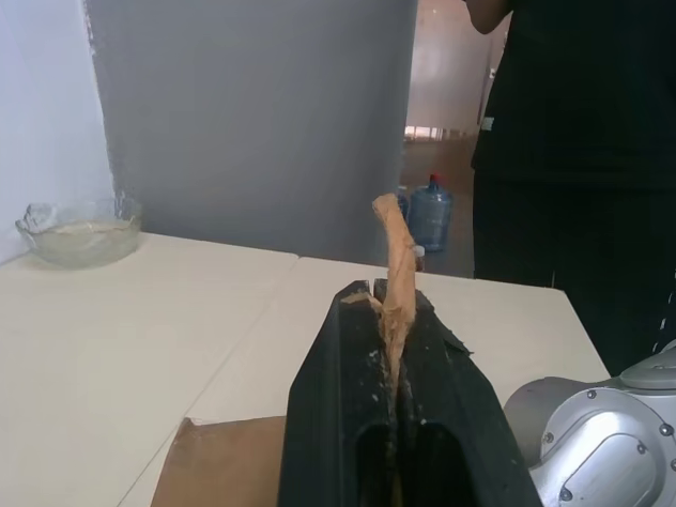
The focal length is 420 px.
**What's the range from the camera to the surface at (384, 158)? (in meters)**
~0.864 m

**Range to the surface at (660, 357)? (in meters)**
~0.213 m

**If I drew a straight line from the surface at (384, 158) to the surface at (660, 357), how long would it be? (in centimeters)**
~70.0 cm

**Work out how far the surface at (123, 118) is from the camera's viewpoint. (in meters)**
~0.734 m

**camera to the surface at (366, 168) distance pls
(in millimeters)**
~859 mm

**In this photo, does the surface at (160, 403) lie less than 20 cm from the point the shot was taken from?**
no

